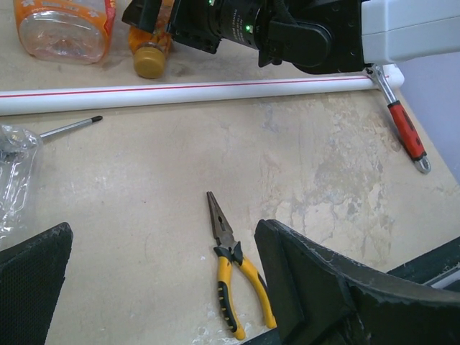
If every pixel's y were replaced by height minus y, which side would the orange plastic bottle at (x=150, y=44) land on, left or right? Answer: Left
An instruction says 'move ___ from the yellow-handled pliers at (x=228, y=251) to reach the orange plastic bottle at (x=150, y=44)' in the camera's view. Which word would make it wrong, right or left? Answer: Right
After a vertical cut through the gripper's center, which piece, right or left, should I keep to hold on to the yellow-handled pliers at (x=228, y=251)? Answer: Right
